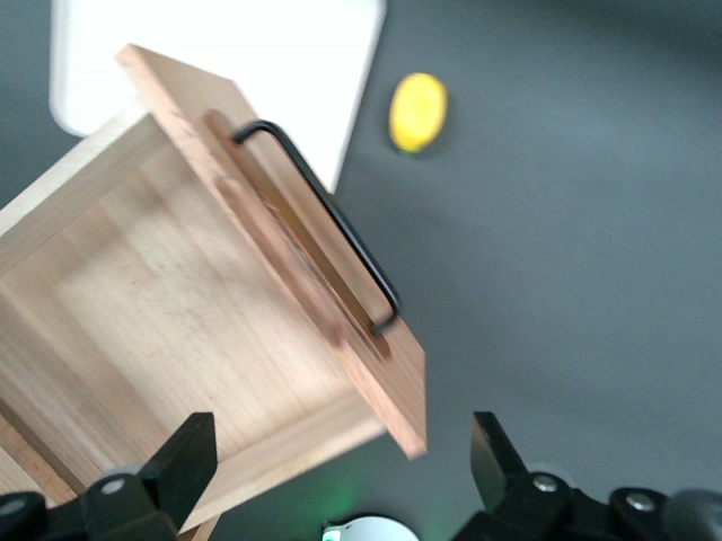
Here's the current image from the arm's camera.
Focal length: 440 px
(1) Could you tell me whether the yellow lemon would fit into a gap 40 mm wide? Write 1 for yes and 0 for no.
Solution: 0
